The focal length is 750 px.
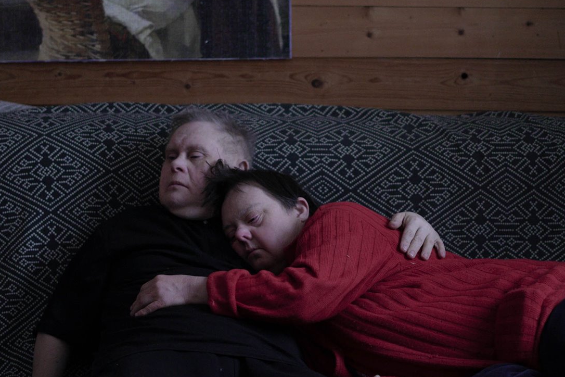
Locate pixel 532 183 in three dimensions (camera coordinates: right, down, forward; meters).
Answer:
(0.55, -0.01, 1.63)

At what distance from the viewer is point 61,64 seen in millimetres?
2019

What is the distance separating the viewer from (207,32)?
198cm

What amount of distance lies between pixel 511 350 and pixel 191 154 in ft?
2.35

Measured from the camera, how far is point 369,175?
1.65 m

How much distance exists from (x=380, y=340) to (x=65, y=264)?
2.30 feet

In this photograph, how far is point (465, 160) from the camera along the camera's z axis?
1.65 metres

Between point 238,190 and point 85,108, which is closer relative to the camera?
point 238,190

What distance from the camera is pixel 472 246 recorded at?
1607 mm

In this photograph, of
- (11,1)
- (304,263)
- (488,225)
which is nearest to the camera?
(304,263)

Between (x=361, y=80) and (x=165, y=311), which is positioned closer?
(x=165, y=311)

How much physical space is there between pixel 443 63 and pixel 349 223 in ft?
2.63

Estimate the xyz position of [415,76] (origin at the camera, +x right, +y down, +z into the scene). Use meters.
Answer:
(0.36, -0.30, 1.99)

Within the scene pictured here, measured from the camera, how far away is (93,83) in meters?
2.03

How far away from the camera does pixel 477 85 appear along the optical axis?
1.99 meters

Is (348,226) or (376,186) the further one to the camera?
(376,186)

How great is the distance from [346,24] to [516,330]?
104cm

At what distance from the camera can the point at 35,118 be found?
173cm

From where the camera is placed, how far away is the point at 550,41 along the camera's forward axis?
1.95m

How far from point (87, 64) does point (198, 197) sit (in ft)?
2.38

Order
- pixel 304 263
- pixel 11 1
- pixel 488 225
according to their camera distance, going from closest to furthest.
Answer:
pixel 304 263, pixel 488 225, pixel 11 1

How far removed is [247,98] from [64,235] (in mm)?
645

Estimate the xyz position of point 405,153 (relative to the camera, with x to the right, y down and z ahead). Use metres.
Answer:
(0.28, -0.08, 1.66)
